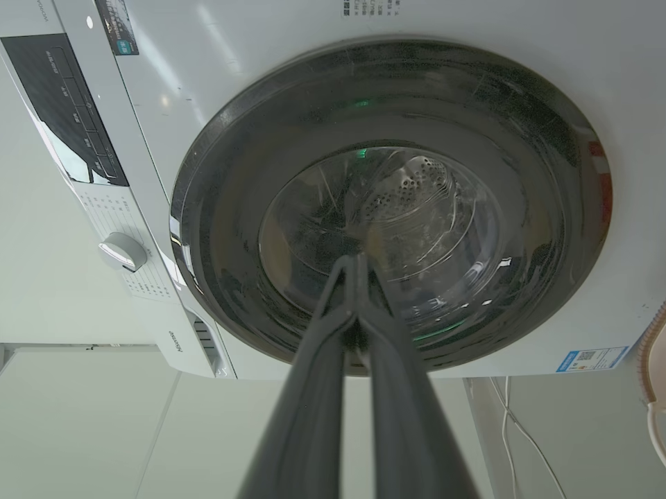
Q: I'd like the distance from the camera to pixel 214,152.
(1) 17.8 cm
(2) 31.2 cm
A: 2
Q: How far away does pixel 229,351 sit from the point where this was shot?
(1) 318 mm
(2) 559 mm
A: 2
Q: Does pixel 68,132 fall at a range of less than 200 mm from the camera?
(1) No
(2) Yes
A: 1
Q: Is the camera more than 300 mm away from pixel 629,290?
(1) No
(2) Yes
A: 2
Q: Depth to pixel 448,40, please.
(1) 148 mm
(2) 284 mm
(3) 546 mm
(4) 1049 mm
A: 2
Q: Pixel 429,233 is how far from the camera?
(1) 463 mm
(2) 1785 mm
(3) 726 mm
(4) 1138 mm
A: 1
